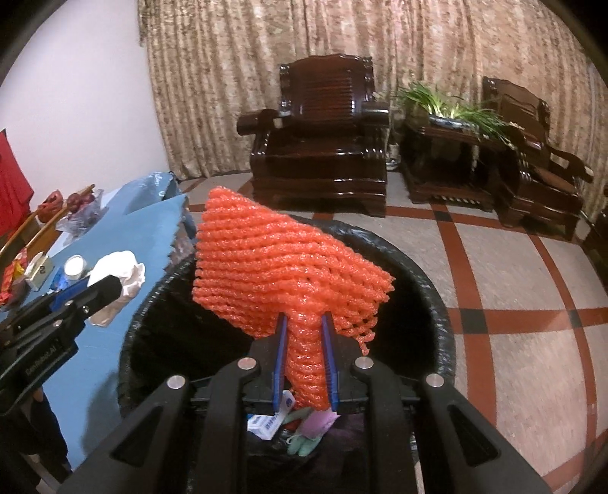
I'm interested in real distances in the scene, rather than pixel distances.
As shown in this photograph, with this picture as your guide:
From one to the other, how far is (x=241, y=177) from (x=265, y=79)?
0.970 meters

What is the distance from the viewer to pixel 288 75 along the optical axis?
137.0 centimetres

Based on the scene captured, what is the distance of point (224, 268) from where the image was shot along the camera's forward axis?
0.141 meters

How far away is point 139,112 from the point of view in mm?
1652

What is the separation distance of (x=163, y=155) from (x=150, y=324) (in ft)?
9.025

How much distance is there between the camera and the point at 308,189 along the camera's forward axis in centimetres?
127.9

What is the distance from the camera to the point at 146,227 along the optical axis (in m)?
0.459

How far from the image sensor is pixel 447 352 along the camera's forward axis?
15.3cm

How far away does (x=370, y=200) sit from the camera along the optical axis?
1211 millimetres

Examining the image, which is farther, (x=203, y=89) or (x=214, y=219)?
(x=203, y=89)

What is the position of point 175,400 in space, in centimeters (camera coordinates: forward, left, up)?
(5.3, 3.9, -4.3)

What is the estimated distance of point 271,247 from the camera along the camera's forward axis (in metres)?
0.123

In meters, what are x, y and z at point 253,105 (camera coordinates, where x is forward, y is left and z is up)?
(1.771, 0.464, 1.404)

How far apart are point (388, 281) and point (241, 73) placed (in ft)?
7.553

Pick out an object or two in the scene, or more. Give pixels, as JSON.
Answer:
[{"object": "orange foam net", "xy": [274, 266]}]

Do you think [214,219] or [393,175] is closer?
[214,219]

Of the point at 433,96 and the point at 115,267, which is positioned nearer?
the point at 115,267

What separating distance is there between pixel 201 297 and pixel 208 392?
0.370 ft
